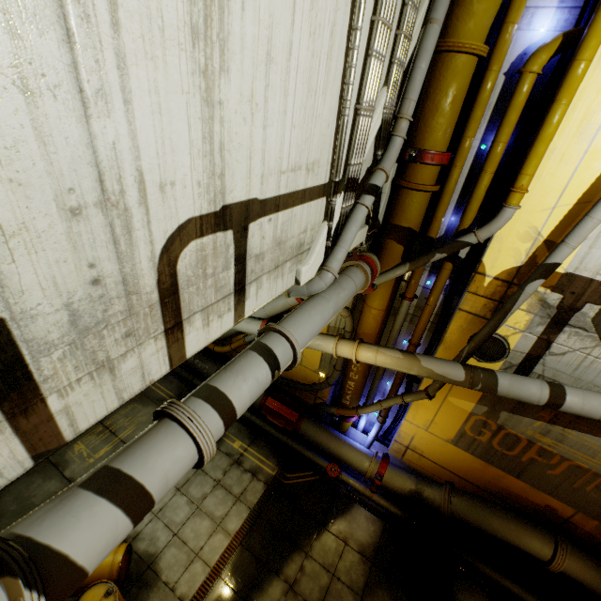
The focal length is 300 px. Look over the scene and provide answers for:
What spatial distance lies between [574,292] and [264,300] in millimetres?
5898

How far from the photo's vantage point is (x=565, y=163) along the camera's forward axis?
499 centimetres

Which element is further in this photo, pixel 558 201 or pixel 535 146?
pixel 558 201

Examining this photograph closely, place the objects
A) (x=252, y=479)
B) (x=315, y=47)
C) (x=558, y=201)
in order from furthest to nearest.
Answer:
(x=252, y=479) > (x=558, y=201) > (x=315, y=47)

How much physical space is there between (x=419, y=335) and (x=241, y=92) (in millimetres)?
6901

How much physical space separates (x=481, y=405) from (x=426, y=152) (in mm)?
6129

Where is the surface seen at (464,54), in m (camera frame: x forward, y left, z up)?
(4.93, -2.69, 4.03)

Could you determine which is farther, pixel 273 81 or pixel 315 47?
pixel 315 47

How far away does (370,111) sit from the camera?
402cm

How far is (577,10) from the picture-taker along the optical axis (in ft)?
15.0

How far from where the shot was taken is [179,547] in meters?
7.40

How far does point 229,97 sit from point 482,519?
1008 cm

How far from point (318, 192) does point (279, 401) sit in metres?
8.20

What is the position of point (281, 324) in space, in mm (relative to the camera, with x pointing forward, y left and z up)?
(3807, 244, -303)

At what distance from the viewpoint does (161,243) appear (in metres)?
2.14

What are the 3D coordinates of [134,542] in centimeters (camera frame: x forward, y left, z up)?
(737, 407, -593)

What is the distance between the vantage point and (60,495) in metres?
1.83

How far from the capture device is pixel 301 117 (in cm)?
301

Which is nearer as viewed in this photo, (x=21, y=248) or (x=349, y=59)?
(x=21, y=248)

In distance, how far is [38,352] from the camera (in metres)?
1.71

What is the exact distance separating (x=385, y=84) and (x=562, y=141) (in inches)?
123

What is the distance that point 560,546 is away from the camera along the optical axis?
6805 mm

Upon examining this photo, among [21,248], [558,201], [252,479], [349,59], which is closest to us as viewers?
[21,248]
